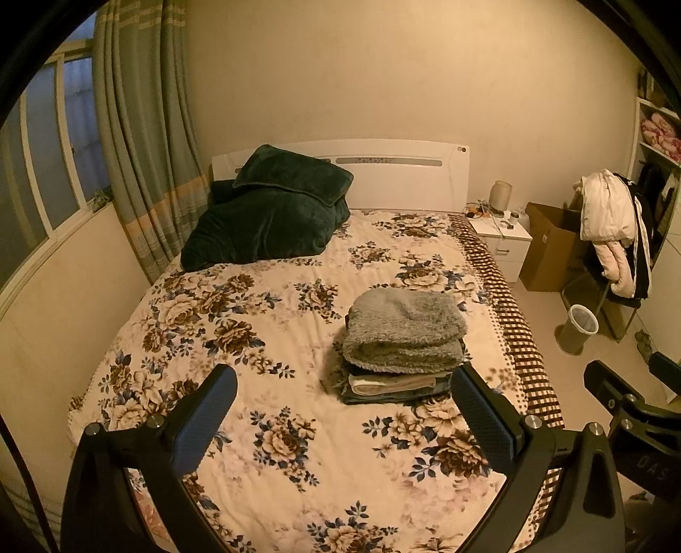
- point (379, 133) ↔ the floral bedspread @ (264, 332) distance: 55 inches.
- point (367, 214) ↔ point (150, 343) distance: 56 inches.
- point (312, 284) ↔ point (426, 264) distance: 21 inches.
